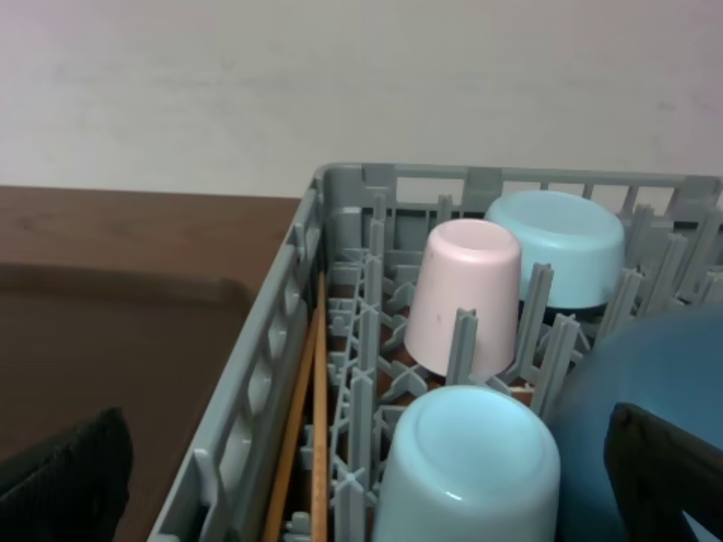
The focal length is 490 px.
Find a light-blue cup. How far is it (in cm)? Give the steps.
Pixel: (470, 482)
Edges: (387, 463), (558, 463)
Apparent size = 558 - 387 = 171 px
Actual size ≈ 5.6 cm
Depth = focal length * actual size / apparent size = 490 * 5.6 / 171 = 16.0 cm
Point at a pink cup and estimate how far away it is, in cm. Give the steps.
Pixel: (470, 271)
Edges: (416, 292), (516, 303)
Apparent size = sqrt((516 - 416)^2 + (303 - 292)^2) = 101 px
Actual size ≈ 6.2 cm
Depth = focal length * actual size / apparent size = 490 * 6.2 / 101 = 30.1 cm
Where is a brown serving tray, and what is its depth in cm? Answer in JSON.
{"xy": [24, 345], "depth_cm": 37.1}
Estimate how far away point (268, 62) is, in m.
0.55
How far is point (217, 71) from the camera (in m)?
0.56
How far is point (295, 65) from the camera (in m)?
0.55
